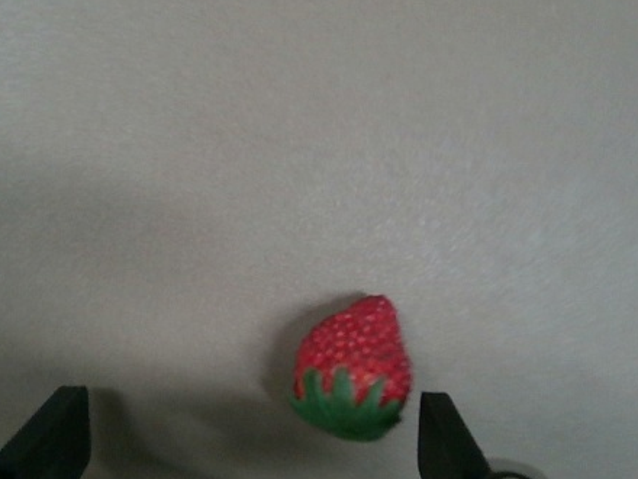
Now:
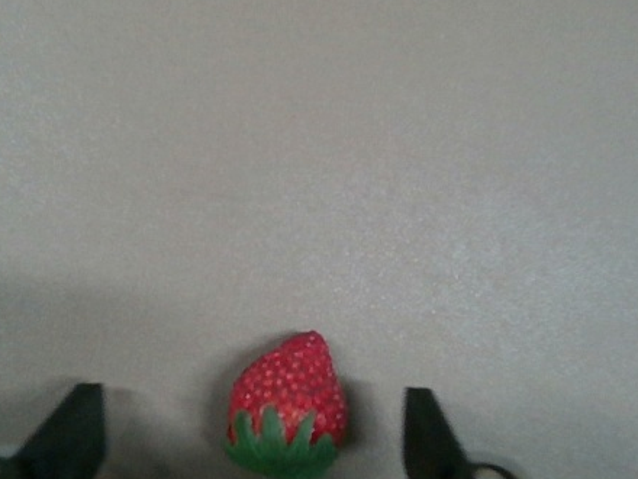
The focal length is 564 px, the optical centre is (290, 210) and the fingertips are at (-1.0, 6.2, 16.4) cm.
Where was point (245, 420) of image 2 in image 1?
[315, 378]
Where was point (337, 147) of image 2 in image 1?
[429, 114]
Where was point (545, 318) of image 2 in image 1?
[610, 312]
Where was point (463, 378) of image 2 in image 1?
[518, 360]
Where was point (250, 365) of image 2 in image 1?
[319, 323]
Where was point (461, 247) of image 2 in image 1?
[538, 231]
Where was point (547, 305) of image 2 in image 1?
[613, 300]
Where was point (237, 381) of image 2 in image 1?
[306, 337]
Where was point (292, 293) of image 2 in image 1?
[363, 255]
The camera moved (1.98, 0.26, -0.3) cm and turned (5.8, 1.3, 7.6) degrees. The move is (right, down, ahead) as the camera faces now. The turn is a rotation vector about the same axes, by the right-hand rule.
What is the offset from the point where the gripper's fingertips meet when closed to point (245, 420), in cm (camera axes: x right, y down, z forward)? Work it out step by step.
Same point in image 1: (315, 378)
Lens distortion: small
Corrected for the turn = (315, 378) rotated by (-5.8, -1.3, -7.6) degrees = (330, 438)
Shift in x = 330 - 245 = 85 px
Pixels from centre = 330 - 290 = 40 px
Depth = (focal length * move right - pixels from centre * move ahead) / shift = (564 * 1.98 - 40 * (-0.3)) / 85 = (1116.72 - (-12)) / 85 = 1128.72 / 85 = 13.3 cm
Right of the camera = (x - centre x) * depth / focal length = (245 - 290) * 13.3 / 564 = -1.1 cm
Down from the camera = (y - centre y) * depth / focal length = (420 - 210) * 13.3 / 564 = 5.0 cm
Offset = (right, down, depth) - fingertips = (-1.1, 5.0, 13.3) - (-1.0, 6.2, 16.4) = (-0.1, -1.2, -3.1) cm
Would closing now pinch that exact spot? maybe
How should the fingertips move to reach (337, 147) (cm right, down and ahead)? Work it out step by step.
Same point in image 1: (429, 114)
Lens distortion: small
Corrected for the turn = (429, 114) rotated by (-5.8, -1.3, -7.6) degrees = (404, 156)
Shift in x = 404 - 337 = 67 px
Pixels from centre = 404 - 290 = 114 px
Depth = (focal length * move right - pixels from centre * move ahead) / shift = (564 * 1.98 - 114 * (-0.3)) / 67 = (1116.72 - (-34.2)) / 67 = 1150.92 / 67 = 17.2 cm
Right of the camera = (x - centre x) * depth / focal length = (337 - 290) * 17.2 / 564 = 1.4 cm
Down from the camera = (y - centre y) * depth / focal length = (147 - 210) * 17.2 / 564 = -1.9 cm
Offset = (right, down, depth) - fingertips = (1.4, -1.9, 17.2) - (-1.0, 6.2, 16.4) = (2.4, -8.1, 0.8) cm
Would closing now pinch that exact spot? no
